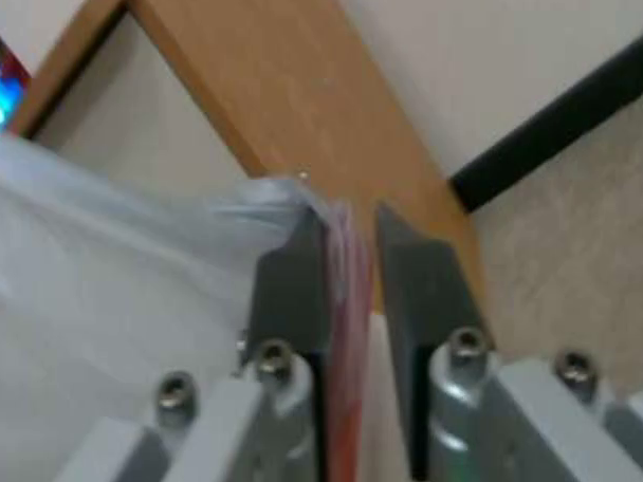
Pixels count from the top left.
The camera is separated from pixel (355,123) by 53 cm.
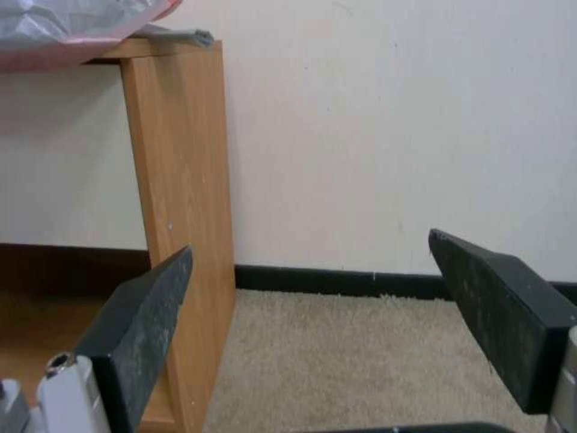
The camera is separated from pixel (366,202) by 71 cm.
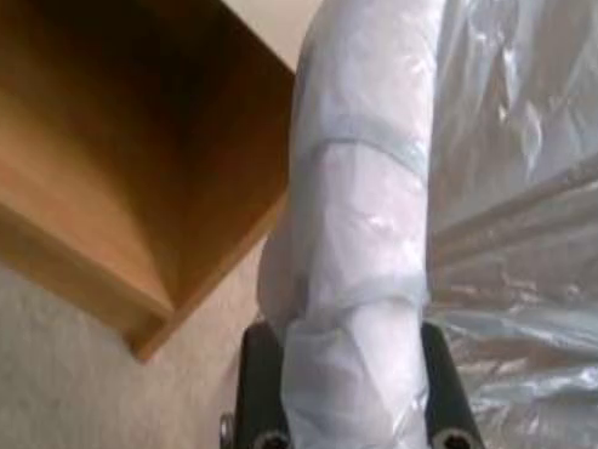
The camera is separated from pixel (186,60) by 71 cm.
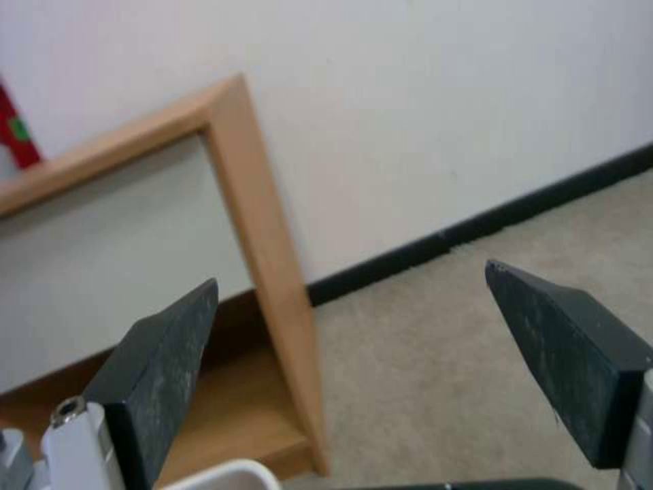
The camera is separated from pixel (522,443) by 48 cm.
